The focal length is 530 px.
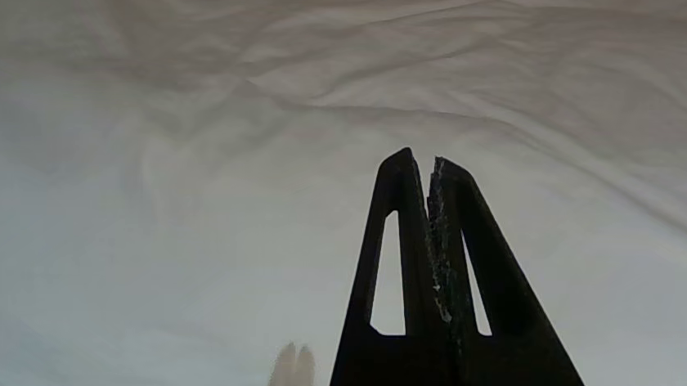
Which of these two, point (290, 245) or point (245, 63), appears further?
point (245, 63)

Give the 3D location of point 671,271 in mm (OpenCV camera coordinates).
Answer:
(250, 60, 381)

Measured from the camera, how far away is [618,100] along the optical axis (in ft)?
1.56

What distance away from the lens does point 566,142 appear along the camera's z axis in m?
0.44

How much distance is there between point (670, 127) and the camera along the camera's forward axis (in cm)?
45.0

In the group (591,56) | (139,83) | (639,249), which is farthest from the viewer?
(591,56)

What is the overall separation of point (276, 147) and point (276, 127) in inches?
0.97

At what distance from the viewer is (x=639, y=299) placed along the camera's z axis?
383mm

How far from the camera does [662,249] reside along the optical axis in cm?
38.4

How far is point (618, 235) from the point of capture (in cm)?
39.1

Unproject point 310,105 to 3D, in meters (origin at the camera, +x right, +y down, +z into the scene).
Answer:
(-0.028, -0.077, 0.471)

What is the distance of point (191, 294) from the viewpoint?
1.358 feet

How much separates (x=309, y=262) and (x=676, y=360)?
0.955ft

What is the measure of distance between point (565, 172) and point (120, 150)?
356 mm

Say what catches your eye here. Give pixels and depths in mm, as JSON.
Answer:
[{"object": "duvet", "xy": [191, 105], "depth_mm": 464}]

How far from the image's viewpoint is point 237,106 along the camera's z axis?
1.534 feet

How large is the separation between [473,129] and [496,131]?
20 millimetres

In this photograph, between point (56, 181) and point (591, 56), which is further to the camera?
point (591, 56)
